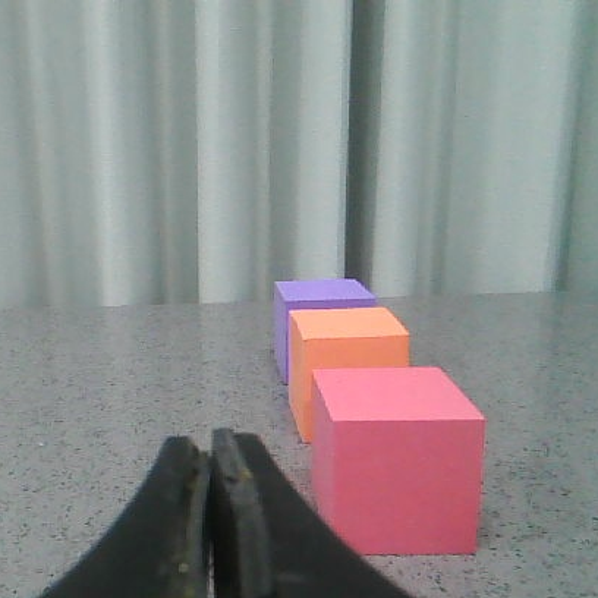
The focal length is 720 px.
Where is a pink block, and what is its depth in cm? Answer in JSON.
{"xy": [397, 455], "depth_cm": 28.8}
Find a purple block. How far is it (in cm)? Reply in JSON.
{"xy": [326, 292], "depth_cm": 49.7}
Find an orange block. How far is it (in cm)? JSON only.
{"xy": [348, 337], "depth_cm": 38.9}
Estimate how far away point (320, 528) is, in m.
0.09
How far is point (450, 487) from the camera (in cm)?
29.2
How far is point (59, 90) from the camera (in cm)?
68.6
